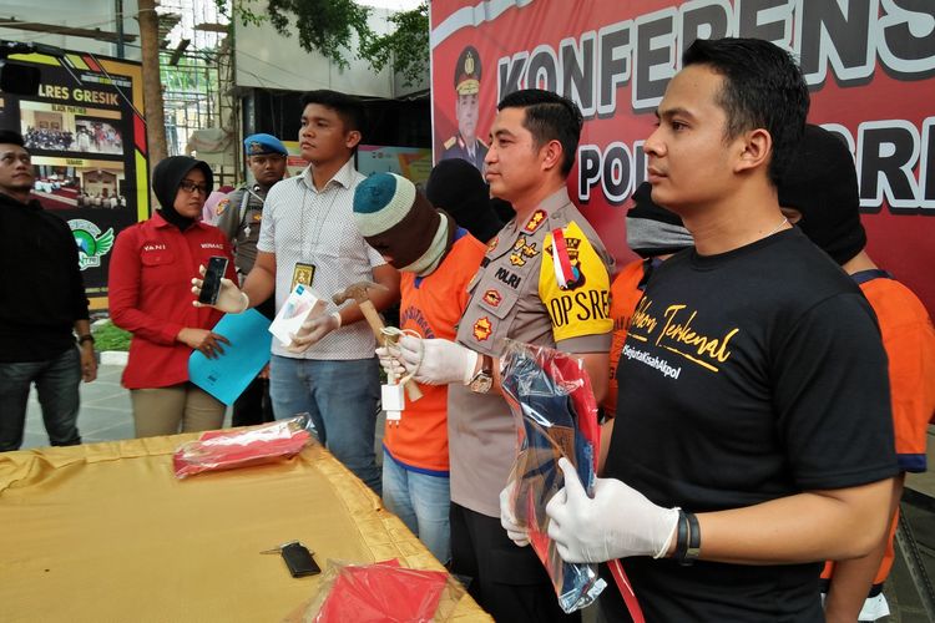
Tell me how far into the scene the blue folder sits, measured from the camera. Roughly is fine. Reply in plain English. 290 cm from the camera.
How far from the camera would you say the red plastic bag seen at (243, 446) is? Roughly is fine. Reply in plain English. 208 cm from the camera.
How far is the blue folder seen at (233, 356) away from the red plastic bag seen at (243, 446)? Roughly is fine. Reply in plain English. Around 87 cm, point to point.
Give me the difference in range between the id card lanyard seen at (304, 251) and the white glove seen at (607, 521), the first being farther. Roughly is fine. Reply in plain English. Close to 133 cm.
Given the surface at (599, 162) and the surface at (727, 364), return the one farther from the camera. Reply in plain English. The surface at (599, 162), it's more distant.
what depth is the surface at (747, 467) at
Roughly is fine. Reply in plain English. It's about 138 cm away.
